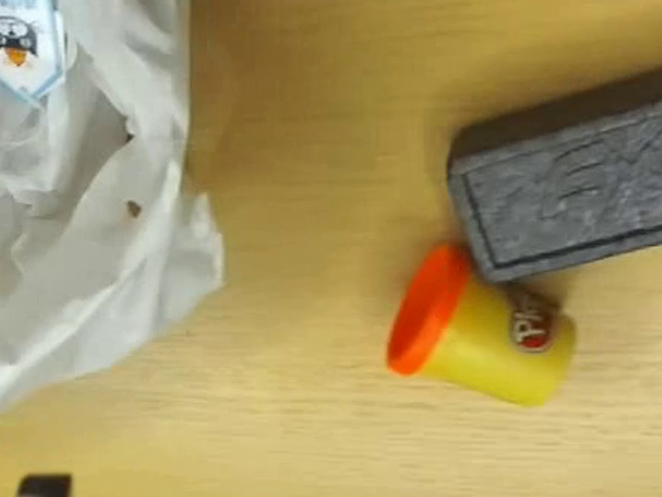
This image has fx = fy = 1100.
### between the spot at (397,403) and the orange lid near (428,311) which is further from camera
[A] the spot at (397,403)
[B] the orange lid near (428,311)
[A] the spot at (397,403)

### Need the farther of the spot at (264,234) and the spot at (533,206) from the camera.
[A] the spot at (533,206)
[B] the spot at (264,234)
[B] the spot at (264,234)

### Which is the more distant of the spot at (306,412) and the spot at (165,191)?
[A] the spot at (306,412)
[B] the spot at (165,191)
[A] the spot at (306,412)

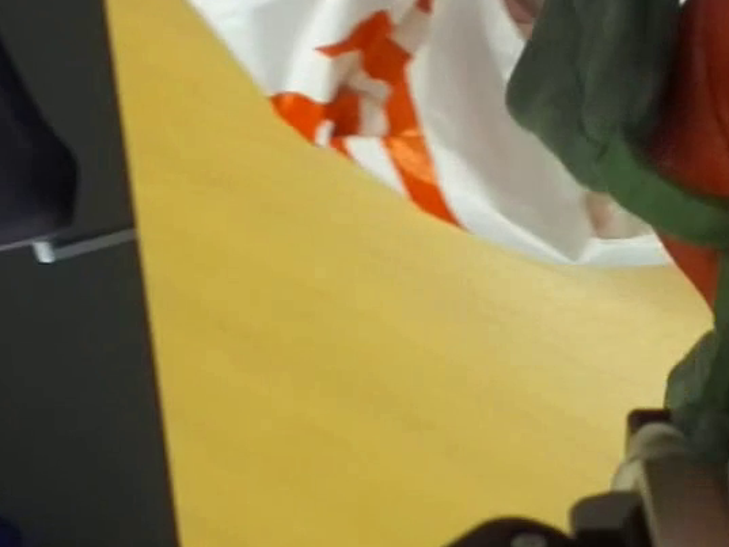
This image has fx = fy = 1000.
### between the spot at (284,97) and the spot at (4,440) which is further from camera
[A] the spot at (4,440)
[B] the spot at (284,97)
[A] the spot at (4,440)

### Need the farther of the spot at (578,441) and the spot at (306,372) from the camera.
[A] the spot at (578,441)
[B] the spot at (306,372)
[B] the spot at (306,372)

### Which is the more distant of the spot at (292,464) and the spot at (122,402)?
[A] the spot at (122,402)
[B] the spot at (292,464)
[A] the spot at (122,402)

